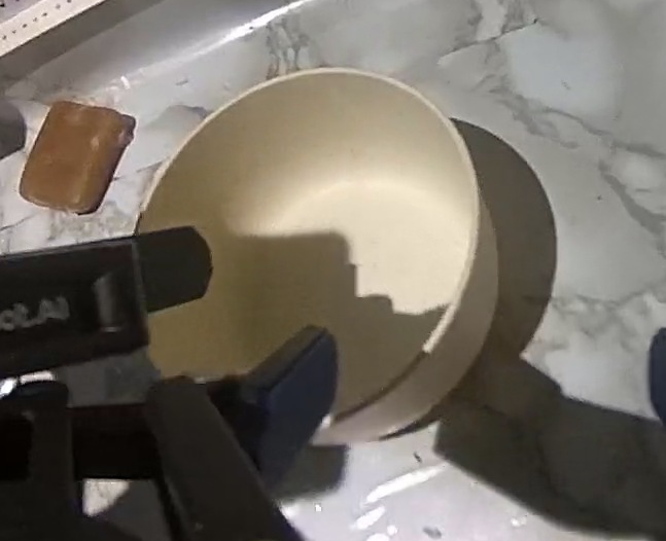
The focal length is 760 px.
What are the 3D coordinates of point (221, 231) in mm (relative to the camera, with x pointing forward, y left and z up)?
(266, 39, 13)

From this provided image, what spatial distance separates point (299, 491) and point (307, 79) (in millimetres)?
135

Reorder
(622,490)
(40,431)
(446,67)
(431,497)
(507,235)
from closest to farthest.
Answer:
(40,431)
(622,490)
(431,497)
(507,235)
(446,67)

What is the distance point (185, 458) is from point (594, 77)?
233 mm

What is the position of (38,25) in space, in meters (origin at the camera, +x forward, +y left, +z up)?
(0.314, 0.137, 0.103)

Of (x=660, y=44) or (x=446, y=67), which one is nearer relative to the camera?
(x=660, y=44)

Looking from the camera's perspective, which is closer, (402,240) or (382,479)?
(382,479)

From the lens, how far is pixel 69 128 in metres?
0.34

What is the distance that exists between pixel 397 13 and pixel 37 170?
18.2 centimetres

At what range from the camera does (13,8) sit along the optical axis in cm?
31.6

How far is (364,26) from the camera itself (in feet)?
1.02

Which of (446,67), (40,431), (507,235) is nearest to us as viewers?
(40,431)

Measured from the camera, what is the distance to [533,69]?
0.898ft

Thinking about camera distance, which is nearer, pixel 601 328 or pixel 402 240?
pixel 601 328

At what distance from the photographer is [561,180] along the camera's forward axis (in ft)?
0.83

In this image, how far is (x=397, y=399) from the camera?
0.20 meters

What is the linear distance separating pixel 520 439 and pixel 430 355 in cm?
5.6

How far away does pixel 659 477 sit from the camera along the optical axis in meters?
0.21

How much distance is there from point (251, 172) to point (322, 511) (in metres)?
0.12

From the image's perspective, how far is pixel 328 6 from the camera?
12.71 inches

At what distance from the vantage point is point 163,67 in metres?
0.35

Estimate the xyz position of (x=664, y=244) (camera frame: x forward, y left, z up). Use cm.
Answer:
(23.1, -10.7, 0.7)
